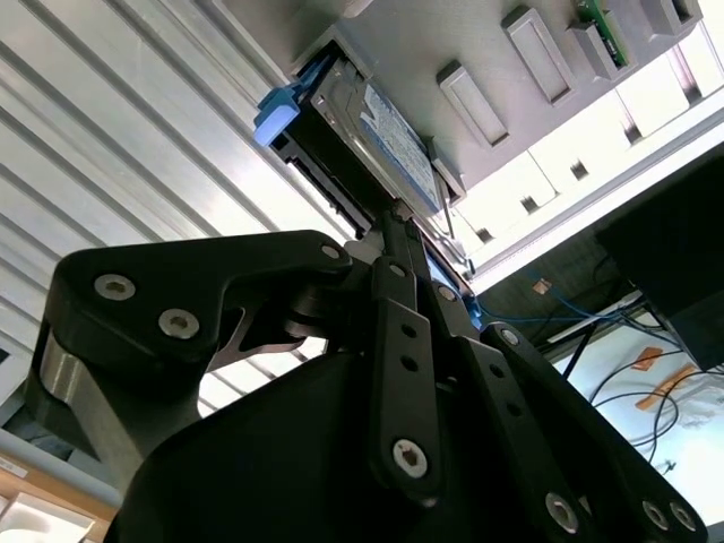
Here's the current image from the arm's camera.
**What distance separates pixel column 477, row 60 from the camera in cm?**
approx. 27.0 centimetres

**How far away does pixel column 404, row 267 sit from the point where this was shot in cm?**
approx. 12.3 centimetres

**Work out how far pixel column 489, row 298 is from the camera's viewpoint. [cm]**
approx. 137.3 centimetres

**What's the spatial distance between pixel column 146, row 183 and pixel column 661, row 222 in cm?**
approx. 118.6 centimetres

**Say how far pixel column 328, row 72 is from pixel column 705, row 268. [cm]**
approx. 106.0 centimetres

**distance pixel column 489, row 298 and pixel column 404, row 267
[cm]**
approx. 131.0 centimetres

